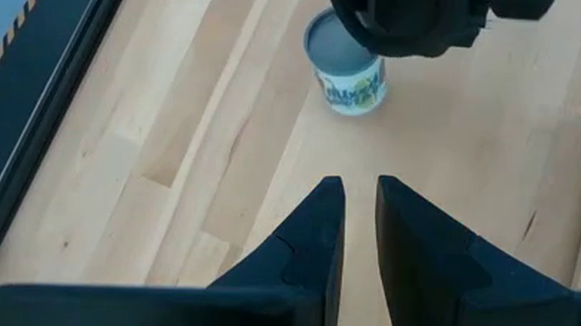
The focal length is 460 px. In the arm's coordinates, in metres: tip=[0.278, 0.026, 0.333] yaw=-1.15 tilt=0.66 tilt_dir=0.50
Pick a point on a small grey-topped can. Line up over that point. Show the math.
Small grey-topped can: pixel (347, 79)
Where the gripper would land: (349, 244)
Gap right in the picture: about 0.001 m
Gap up in the picture: about 0.124 m
Picture right, in the arm's axes = (cos(yaw), sin(yaw)) = (cos(-1.15), sin(-1.15)) = (0.408, -0.913)
Picture up, in the arm's axes = (-sin(yaw), cos(yaw)) = (0.913, 0.408)
Move = gap right * picture right + gap up * picture up = 0.001 * (0.408, -0.913) + 0.124 * (0.913, 0.408) = (0.114, 0.050) m
New position = tip + move = (0.278, 0.026) + (0.114, 0.050) = (0.392, 0.076) m
Distance to move = sqrt(0.114^2 + 0.050^2) = 0.124 m
Lined up to begin with (within 0.02 m)? 0.124 >= 0.02, so no
